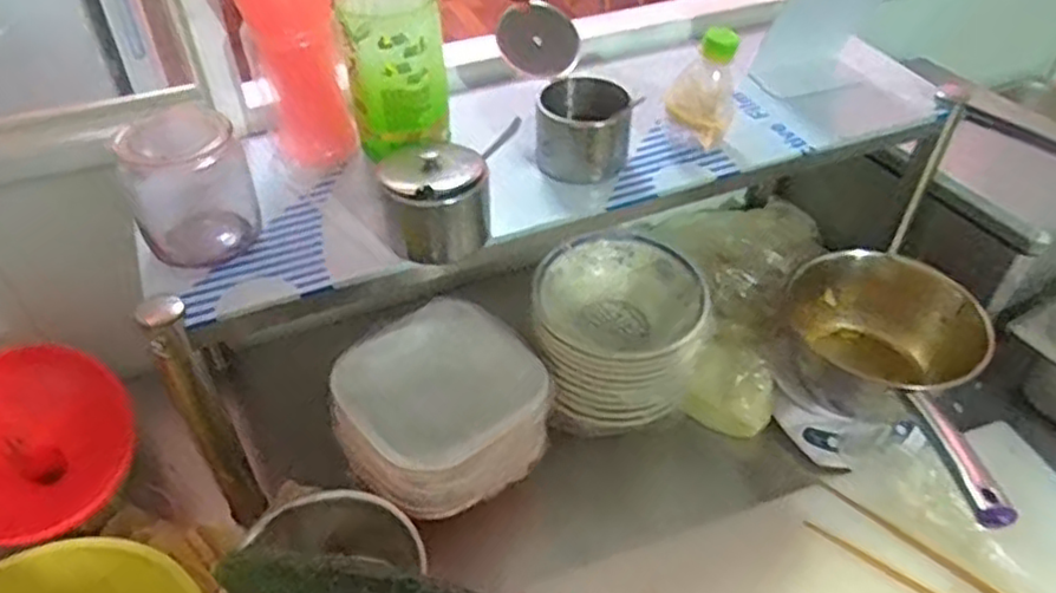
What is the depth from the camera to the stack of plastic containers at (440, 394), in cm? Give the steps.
Edges: (348, 464), (540, 359)
Actual size across the view ≈ 21.8 cm
Size in the image = sqrt((540 - 348)^2 + (464 - 359)^2) = 219 px
Focal length ≈ 780 px
Depth = focal length * actual size / size in the image = 780 * 21.8 / 219 = 77.6 cm
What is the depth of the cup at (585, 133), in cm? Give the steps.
Edges: (583, 75), (583, 184)
Actual size across the view ≈ 9.9 cm
Size in the image = 184 - 75 = 109 px
Depth = focal length * actual size / size in the image = 780 * 9.9 / 109 = 70.8 cm
